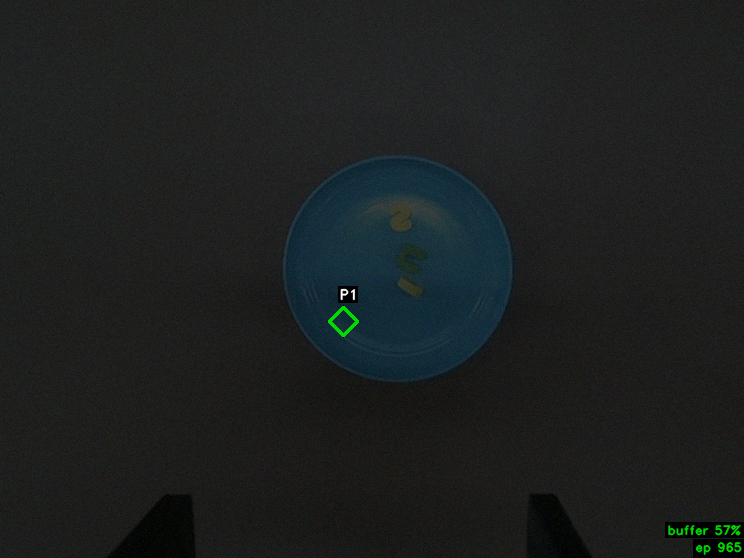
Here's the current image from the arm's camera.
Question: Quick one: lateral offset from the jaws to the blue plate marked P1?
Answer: Left by 4.0 centimeters

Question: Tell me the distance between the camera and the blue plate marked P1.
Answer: 51.1 centimeters

